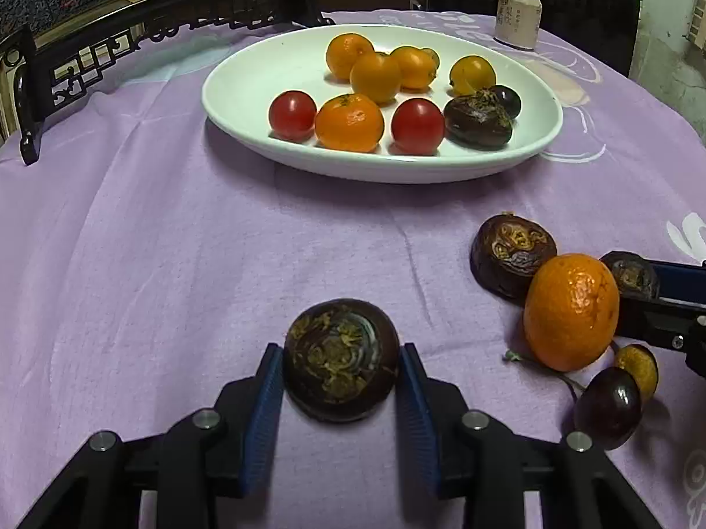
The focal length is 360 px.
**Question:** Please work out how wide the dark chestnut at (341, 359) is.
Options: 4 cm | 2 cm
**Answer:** 4 cm

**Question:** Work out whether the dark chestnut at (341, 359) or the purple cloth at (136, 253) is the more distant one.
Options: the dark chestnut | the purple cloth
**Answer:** the purple cloth

